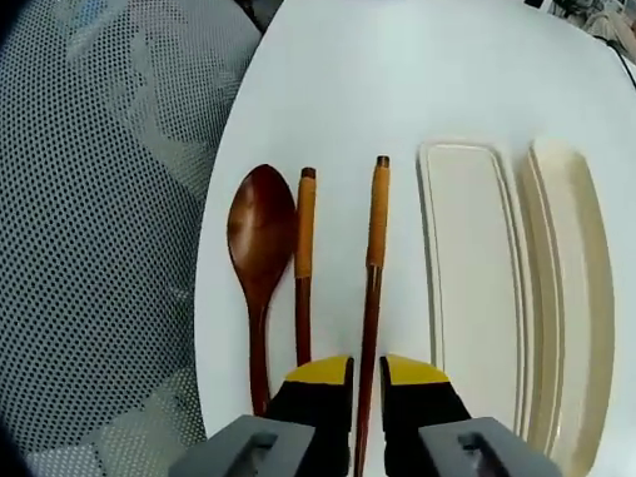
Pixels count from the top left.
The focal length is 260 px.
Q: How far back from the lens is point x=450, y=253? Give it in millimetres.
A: 126
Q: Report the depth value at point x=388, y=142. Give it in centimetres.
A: 15.0
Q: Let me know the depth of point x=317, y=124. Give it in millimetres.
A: 162
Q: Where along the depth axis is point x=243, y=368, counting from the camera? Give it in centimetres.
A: 12.9
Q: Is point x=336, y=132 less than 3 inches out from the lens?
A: no
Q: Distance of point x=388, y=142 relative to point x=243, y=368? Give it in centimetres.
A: 15.6
